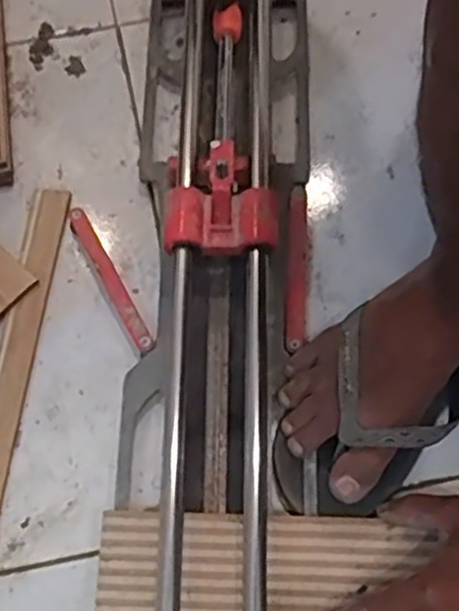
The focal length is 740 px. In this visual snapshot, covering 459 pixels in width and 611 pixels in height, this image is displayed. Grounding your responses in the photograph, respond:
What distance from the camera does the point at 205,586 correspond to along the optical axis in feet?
1.61

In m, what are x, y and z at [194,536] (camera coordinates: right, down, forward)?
(-0.025, 0.164, 0.507)

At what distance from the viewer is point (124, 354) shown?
604 mm

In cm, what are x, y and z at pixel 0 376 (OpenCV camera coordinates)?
(-18.6, 5.8, 58.9)

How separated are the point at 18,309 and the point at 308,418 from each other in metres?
0.26

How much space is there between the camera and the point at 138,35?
28.94 inches

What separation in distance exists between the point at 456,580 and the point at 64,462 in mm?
299

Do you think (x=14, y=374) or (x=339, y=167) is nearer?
(x=14, y=374)

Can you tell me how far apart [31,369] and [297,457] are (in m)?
0.23

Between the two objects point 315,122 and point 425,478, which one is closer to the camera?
point 425,478

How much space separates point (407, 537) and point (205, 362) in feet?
0.66

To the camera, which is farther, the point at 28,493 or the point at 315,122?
the point at 315,122

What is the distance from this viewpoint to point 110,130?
702mm

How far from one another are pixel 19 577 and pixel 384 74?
21.73 inches

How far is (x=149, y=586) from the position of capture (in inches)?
19.42

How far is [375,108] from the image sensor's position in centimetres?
70.4

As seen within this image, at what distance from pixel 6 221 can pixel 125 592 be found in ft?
1.12

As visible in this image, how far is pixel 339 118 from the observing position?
70.3 centimetres

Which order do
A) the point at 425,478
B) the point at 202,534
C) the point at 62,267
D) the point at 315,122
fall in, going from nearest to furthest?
the point at 202,534
the point at 425,478
the point at 62,267
the point at 315,122

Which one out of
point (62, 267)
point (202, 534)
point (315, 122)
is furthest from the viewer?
point (315, 122)

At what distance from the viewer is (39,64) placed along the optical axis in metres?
0.73

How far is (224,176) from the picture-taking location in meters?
0.57

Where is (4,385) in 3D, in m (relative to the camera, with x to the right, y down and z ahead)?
(-0.182, 0.065, 0.587)
